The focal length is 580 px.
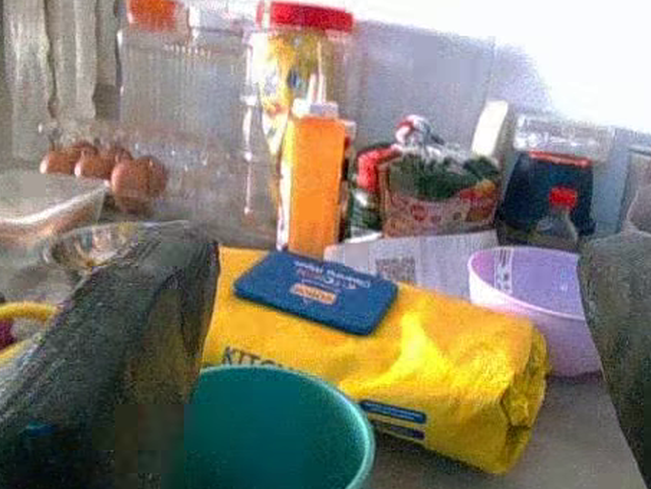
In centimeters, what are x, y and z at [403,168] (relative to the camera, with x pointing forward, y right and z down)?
(49.6, 6.7, -6.5)

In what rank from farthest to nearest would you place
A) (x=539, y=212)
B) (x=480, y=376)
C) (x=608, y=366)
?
(x=539, y=212)
(x=480, y=376)
(x=608, y=366)

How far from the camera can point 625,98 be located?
1.818ft

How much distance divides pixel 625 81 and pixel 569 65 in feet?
0.188

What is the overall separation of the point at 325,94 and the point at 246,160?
12.3 centimetres

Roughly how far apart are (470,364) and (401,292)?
90 millimetres

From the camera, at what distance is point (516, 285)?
480 millimetres

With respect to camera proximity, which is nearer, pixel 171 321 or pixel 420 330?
pixel 171 321

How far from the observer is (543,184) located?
0.526 meters

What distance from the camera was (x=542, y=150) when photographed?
0.537m

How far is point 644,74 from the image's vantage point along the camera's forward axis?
1.771ft

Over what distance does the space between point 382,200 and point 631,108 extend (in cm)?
27.0

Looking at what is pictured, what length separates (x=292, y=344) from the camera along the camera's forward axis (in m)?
0.329

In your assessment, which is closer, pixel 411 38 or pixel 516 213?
pixel 516 213

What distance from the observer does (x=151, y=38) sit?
780mm

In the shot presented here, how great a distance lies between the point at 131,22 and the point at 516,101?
0.505m

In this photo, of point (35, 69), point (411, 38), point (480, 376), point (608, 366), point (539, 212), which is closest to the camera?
point (608, 366)

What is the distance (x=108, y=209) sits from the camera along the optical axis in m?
0.669

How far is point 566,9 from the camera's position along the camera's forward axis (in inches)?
22.42

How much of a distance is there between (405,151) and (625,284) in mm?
450

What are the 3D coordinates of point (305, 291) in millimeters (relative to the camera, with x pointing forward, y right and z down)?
(367, -12, 29)

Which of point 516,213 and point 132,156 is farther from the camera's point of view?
point 132,156

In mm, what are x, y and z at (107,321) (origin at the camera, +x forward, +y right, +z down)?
(66, -24, 8)
